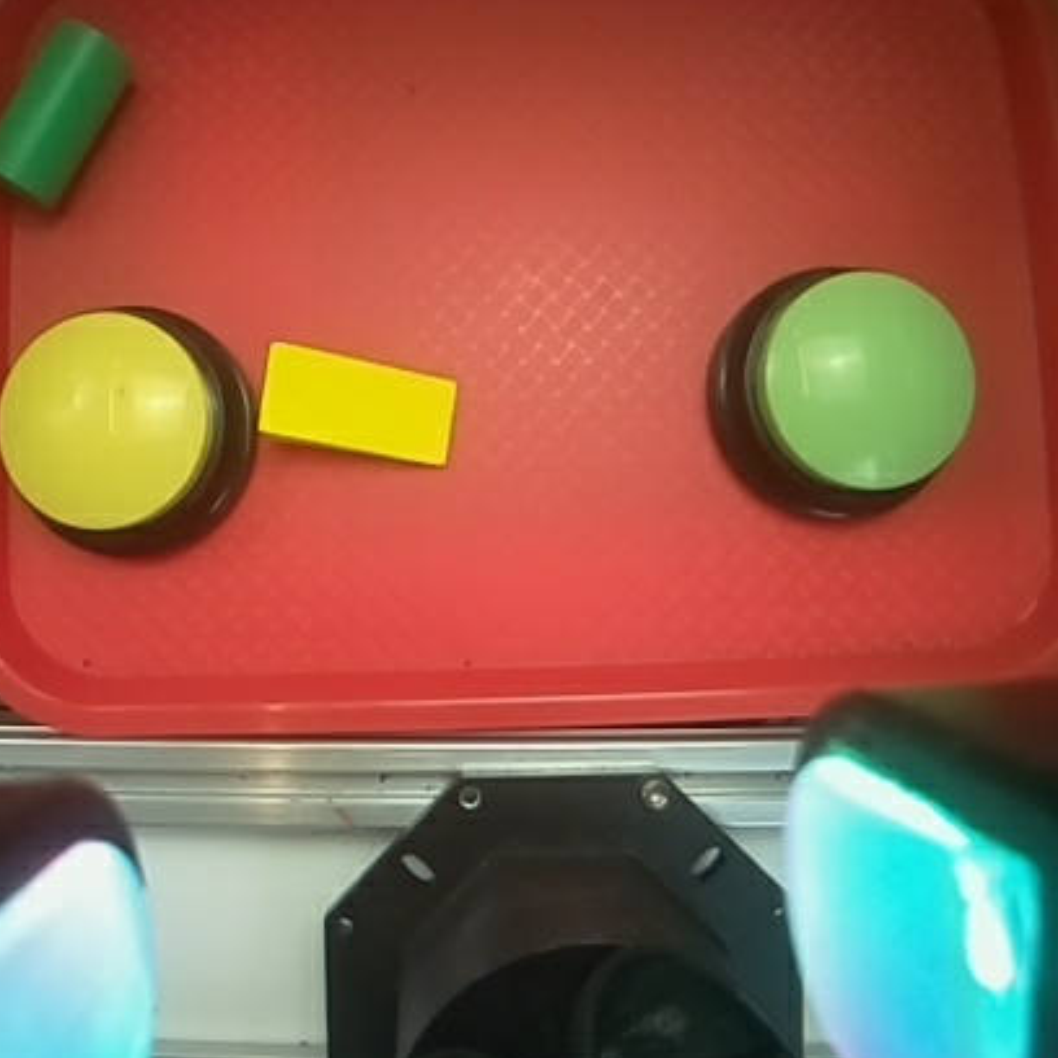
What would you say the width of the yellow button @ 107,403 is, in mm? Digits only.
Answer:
68
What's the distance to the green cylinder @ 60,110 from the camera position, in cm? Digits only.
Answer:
28.1
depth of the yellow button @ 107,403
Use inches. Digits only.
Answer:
10.5
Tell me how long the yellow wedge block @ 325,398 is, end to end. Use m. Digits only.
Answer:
0.063
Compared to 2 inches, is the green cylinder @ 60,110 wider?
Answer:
No
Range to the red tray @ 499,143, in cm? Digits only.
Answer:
30.5
